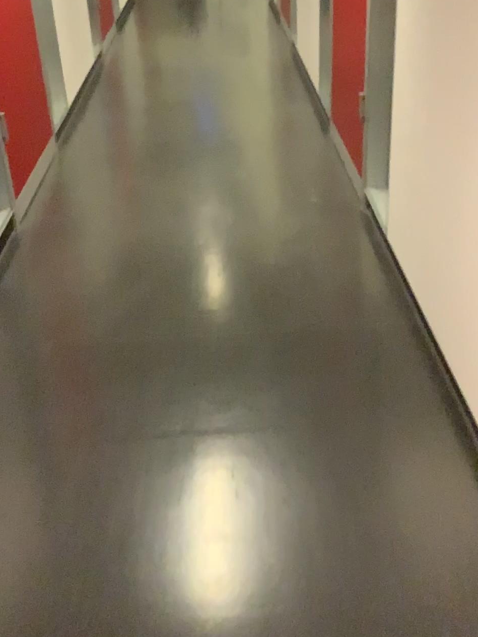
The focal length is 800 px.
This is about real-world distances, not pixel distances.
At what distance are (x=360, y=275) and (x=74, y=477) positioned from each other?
132 cm

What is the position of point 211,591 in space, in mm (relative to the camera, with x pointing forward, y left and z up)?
(1749, 57, -572)

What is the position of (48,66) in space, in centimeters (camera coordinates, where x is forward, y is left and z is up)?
(411, 101, 132)

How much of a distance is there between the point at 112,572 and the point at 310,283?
1386mm

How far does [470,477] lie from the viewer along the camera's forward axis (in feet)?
6.53

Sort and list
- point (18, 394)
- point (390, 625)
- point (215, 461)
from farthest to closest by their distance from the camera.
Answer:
1. point (18, 394)
2. point (215, 461)
3. point (390, 625)

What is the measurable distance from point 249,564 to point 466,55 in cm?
128

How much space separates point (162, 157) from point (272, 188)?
2.44 ft

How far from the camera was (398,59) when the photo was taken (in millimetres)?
2669

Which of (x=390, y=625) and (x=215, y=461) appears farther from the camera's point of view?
(x=215, y=461)

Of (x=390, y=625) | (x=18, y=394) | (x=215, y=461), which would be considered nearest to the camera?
(x=390, y=625)

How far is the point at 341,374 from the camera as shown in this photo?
2401mm

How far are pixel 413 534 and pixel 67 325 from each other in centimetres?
138

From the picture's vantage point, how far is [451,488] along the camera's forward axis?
6.45 feet

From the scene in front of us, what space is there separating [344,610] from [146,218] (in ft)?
6.96

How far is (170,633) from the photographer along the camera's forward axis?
1664 mm

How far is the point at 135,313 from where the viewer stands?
276 cm

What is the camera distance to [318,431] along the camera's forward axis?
218 cm

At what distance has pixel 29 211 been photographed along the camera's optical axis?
3564 millimetres

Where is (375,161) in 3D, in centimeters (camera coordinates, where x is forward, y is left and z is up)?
(318, -55, 63)

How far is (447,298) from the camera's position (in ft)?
7.00
